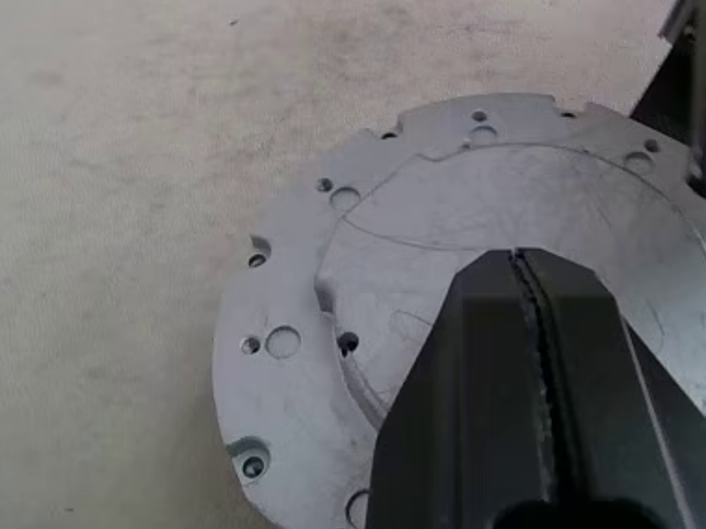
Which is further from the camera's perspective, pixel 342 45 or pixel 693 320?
pixel 342 45

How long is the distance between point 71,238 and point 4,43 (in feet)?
0.28

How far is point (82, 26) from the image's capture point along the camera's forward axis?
0.740 feet

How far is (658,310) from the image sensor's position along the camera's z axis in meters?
0.10

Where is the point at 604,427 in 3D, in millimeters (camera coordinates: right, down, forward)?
(21, 14, 61)

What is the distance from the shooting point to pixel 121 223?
0.574 ft

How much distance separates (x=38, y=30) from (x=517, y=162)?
16.8 cm

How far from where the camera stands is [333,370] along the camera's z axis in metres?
0.10

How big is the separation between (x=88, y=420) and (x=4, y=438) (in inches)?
0.58

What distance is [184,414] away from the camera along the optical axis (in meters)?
0.14

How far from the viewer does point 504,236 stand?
11.2 centimetres

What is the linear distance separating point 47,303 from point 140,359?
0.087 ft

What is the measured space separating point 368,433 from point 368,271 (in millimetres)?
24

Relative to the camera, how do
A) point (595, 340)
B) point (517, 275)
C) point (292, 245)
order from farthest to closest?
point (292, 245)
point (517, 275)
point (595, 340)

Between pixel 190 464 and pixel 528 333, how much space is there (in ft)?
0.28

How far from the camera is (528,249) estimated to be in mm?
101

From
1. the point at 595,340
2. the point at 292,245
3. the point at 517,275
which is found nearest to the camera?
the point at 595,340

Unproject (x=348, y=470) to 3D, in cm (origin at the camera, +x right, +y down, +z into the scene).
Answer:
(0.0, 2.6, 9.8)

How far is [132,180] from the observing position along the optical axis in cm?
18.4

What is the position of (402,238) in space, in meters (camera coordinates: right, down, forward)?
(0.008, -0.004, 0.114)

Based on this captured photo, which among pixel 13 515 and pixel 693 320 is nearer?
pixel 693 320

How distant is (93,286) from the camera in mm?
164
